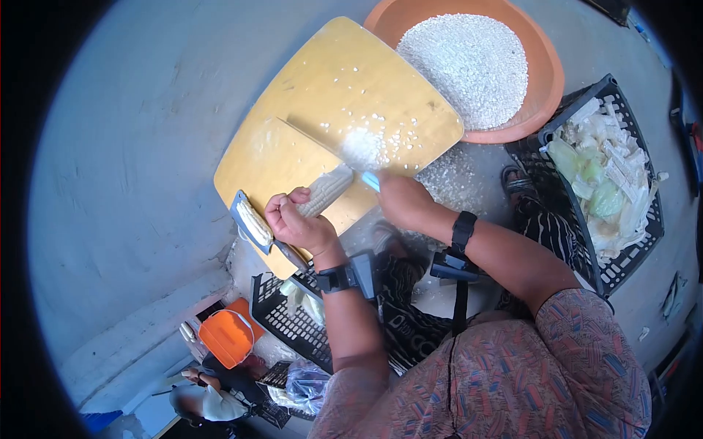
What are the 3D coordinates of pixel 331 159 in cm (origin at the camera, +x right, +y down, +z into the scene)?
(-8.1, -14.6, 43.3)

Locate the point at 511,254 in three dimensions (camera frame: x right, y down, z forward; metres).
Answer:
(0.165, 0.027, 0.228)

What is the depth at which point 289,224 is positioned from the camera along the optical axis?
0.284 meters

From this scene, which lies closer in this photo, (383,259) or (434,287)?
(383,259)

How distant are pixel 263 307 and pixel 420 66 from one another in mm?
969

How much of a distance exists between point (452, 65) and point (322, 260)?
0.510m

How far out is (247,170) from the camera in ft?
1.655

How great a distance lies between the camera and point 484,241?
0.829 ft

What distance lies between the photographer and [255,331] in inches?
41.14

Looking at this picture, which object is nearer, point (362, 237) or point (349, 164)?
point (349, 164)

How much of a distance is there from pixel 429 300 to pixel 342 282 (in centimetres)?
57.0

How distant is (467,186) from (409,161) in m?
0.344

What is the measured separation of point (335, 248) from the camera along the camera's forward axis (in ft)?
1.084

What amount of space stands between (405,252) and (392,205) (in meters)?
0.425

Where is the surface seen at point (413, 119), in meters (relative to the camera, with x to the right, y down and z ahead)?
(0.074, -0.201, 0.359)

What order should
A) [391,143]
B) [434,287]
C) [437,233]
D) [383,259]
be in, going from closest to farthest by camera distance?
[437,233], [391,143], [383,259], [434,287]

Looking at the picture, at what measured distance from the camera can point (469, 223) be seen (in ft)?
0.905

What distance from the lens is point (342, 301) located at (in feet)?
1.049

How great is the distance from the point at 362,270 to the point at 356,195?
185 millimetres

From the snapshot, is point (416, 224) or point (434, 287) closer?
point (416, 224)

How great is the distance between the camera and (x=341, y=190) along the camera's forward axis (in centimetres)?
38.0

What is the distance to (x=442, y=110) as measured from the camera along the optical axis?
34.0 centimetres

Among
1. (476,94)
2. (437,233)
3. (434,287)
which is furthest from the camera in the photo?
(434,287)
